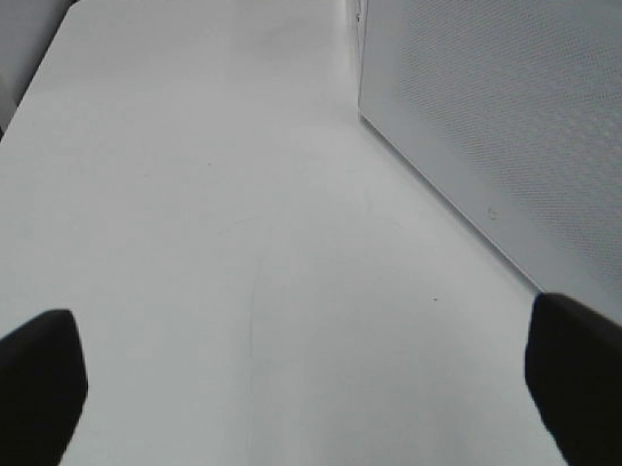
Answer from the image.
how about the surface at 509,393, is it farther than 20 centimetres from the camera
Return a boolean. True
How far from the camera would you say the surface at 447,330 is? Round it. 41 centimetres.
Along the viewing direction, how far away is the surface at 61,137? Round it. 56 centimetres.
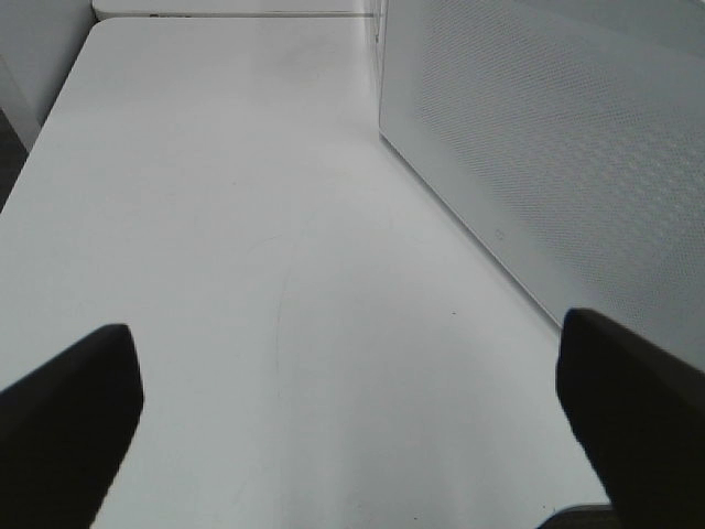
how about the surface at 349,430, is it farther than 20 centimetres from the camera
Return a boolean. True
How far from the camera would you say the surface at 32,157 is? Round it. 53 centimetres.
Along the viewing direction, how far away is the surface at 646,324? Round it. 33 centimetres.
